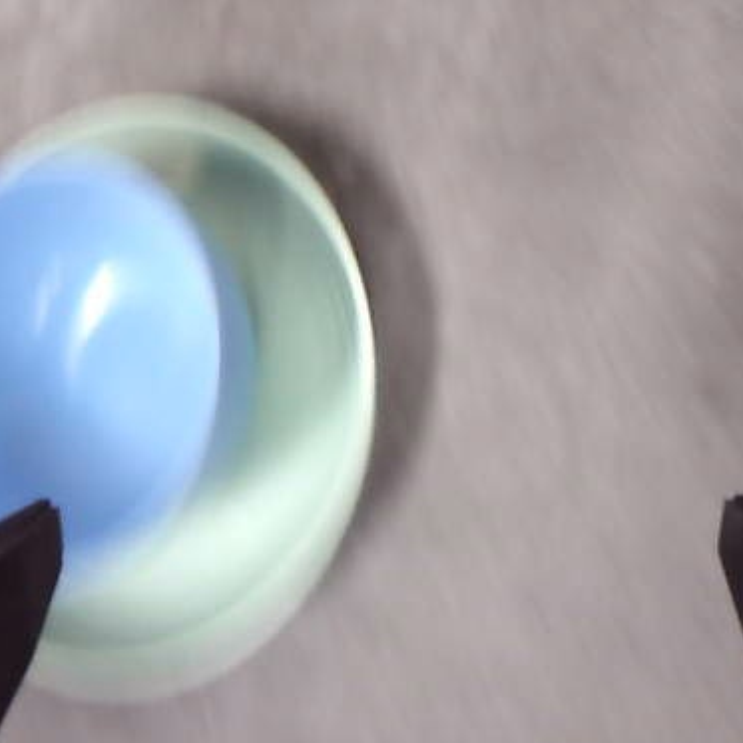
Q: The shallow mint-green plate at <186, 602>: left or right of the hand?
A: Left
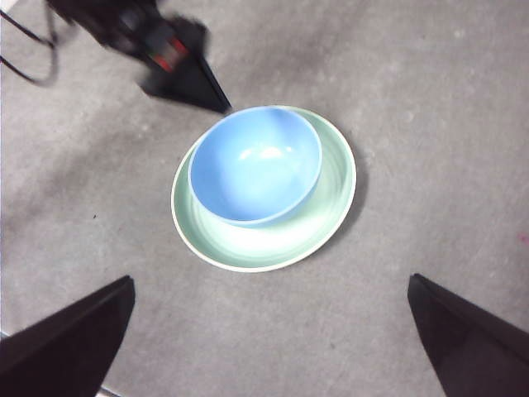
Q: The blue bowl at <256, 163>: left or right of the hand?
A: Left
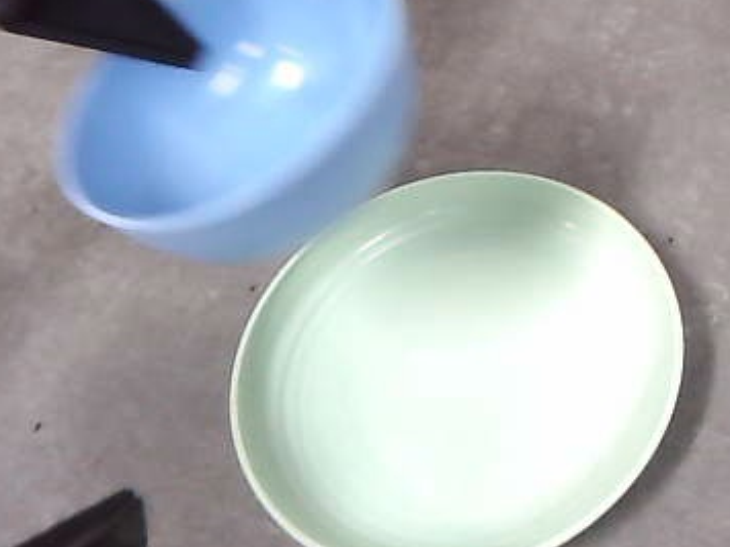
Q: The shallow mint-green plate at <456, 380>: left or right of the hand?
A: Left
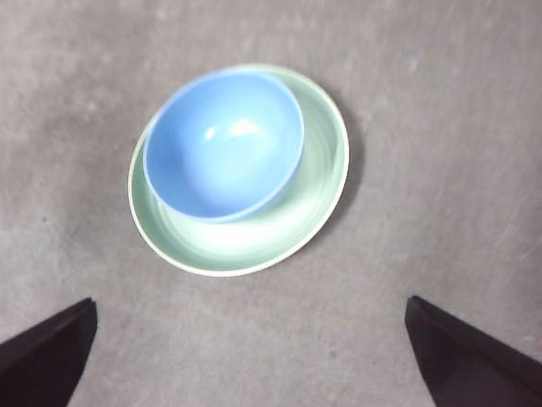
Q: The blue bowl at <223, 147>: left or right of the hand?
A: Left
